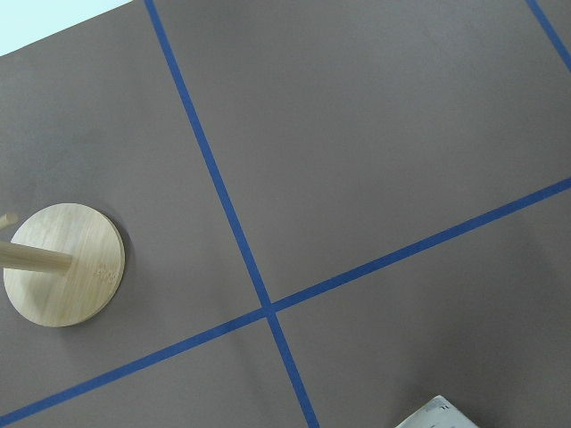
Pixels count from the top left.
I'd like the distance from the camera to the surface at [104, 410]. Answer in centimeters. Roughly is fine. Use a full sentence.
From the viewpoint of this photo, the surface at [104, 410] is 41 cm away.
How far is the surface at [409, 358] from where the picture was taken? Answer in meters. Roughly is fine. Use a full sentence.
The camera is separated from the surface at [409, 358] by 0.40 m.
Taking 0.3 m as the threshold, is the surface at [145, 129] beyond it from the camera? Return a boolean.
True
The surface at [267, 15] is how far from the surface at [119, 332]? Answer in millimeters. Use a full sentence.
As the crow flies, the surface at [119, 332] to the surface at [267, 15] is 383 mm.
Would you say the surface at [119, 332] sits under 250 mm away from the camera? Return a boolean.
False
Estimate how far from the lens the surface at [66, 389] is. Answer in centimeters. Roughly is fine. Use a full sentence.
The range from the camera to the surface at [66, 389] is 41 cm.
